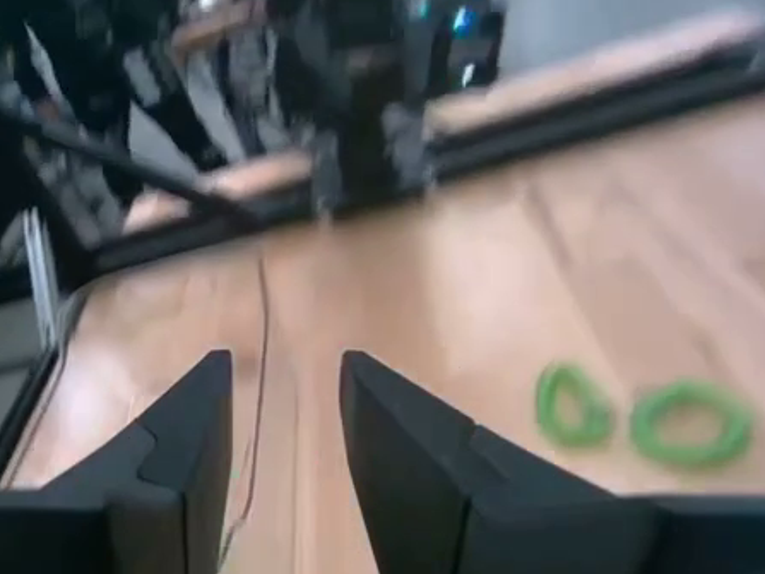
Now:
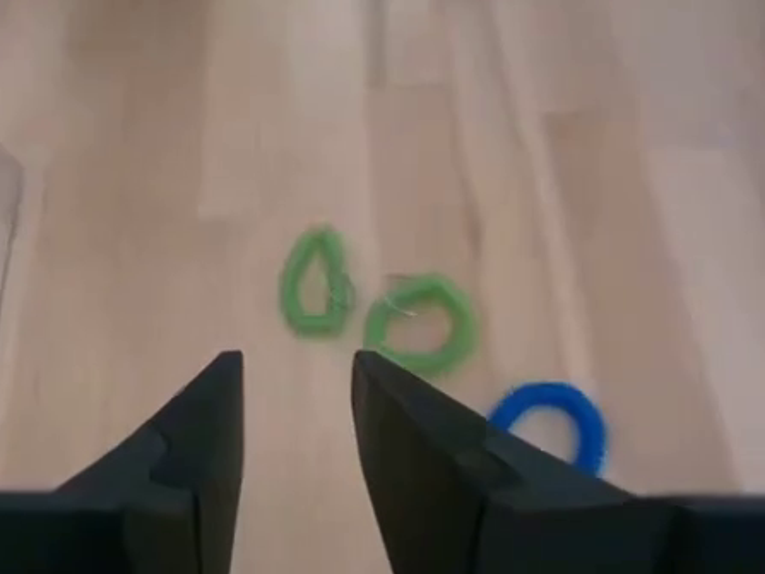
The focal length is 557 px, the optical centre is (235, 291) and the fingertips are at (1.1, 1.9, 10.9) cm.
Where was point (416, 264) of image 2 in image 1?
[657, 377]
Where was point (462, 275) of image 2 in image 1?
[708, 376]
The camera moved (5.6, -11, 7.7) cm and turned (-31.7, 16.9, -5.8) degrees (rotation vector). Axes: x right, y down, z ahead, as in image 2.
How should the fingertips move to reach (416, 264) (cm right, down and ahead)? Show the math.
Same point in image 1: (657, 377)
Lens distortion: small
With the camera's turn undone = (657, 377) rotated by (31.7, -16.9, 5.8) degrees = (458, 97)
Disparity in y = 97 - 264 = -167 px
Pixels from centre = 97 - 291 = -194 px
Depth = (focal length * move down - pixels from centre * move ahead) / disparity = (557 * (-11) - (-194) * 7.7) / (-167) = (-6127 - (-1493.8)) / (-167) = -4633.2 / (-167) = 27.7 cm
Right of the camera = (x - centre x) * depth / focal length = (416 - 235) * 27.7 / 557 = 9.0 cm
Down from the camera = (y - centre y) * depth / focal length = (264 - 291) * 27.7 / 557 = -1.3 cm
From the fingertips = (right, down, depth) - fingertips = (9.0, -1.3, 27.7) - (1.1, 1.9, 10.9) = (7.9, -3.2, 16.8) cm
Would closing now pinch that exact spot? no
